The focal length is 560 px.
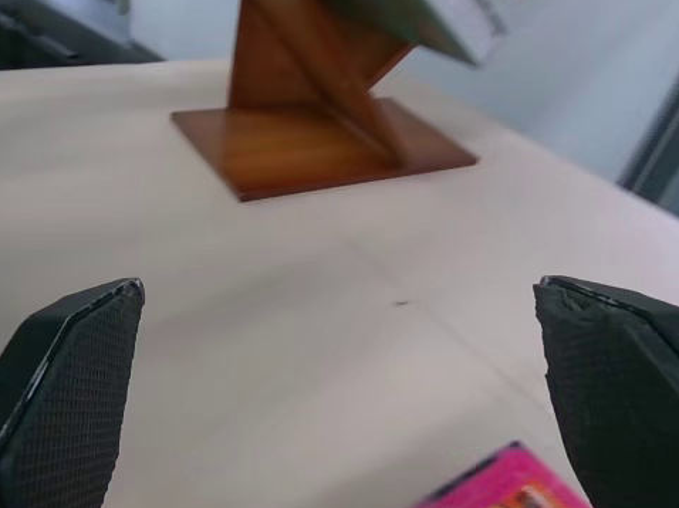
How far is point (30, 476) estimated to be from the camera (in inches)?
2.32

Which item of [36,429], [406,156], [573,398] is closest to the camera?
[36,429]

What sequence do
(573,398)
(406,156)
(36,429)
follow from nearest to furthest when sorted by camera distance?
(36,429), (573,398), (406,156)

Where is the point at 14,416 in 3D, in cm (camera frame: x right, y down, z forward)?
(-3.6, 1.8, 5.9)

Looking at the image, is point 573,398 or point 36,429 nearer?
point 36,429

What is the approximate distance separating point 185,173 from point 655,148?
74.4cm

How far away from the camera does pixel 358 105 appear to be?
20.62 inches

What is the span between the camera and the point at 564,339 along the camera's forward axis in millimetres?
95

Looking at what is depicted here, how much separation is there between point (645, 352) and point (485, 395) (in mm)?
276

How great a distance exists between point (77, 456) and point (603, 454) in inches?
2.83

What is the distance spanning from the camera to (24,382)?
6.3 centimetres

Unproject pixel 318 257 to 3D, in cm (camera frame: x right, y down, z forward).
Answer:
(-1.6, 0.3, 41.7)

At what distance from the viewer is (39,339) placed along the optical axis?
0.07m

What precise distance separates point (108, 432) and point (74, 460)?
0.49 inches

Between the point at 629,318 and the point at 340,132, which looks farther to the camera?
the point at 340,132

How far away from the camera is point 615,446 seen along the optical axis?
8.0 cm

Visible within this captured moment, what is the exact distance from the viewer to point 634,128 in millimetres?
892

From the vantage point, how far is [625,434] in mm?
78

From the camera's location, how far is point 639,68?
87.0 centimetres

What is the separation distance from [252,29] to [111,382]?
1.724 feet

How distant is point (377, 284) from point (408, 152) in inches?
9.03

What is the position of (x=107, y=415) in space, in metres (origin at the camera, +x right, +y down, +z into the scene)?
(-0.035, 0.024, 0.082)

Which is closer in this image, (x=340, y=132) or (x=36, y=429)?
(x=36, y=429)
